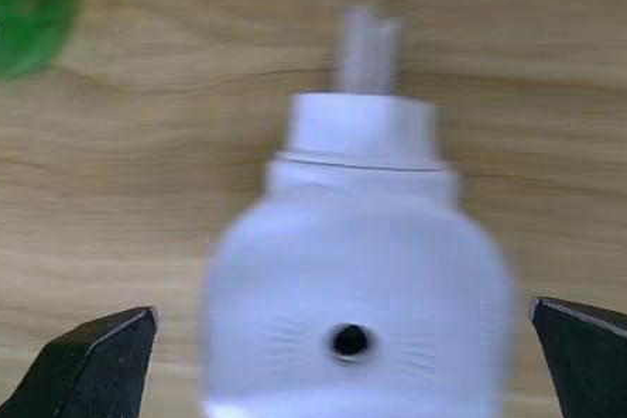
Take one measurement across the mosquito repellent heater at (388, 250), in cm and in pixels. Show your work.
Real size ≈ 5.1 cm
Edges: (221, 238), (501, 259)
Size in pixels = √((501 - 221)² + (259 - 238)²) = 281 px
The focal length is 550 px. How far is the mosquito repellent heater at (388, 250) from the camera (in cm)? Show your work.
Distance from the camera = focal length · real size / size in pixels = 550 · 5.1 / 281 = 10.0 cm
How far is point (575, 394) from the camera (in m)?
0.088
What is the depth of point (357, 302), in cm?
9.6
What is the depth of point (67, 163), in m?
0.143
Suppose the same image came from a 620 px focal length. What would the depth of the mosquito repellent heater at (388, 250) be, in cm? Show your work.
Distance from the camera = focal length · real size / size in pixels = 620 · 5.1 / 281 = 11.3 cm
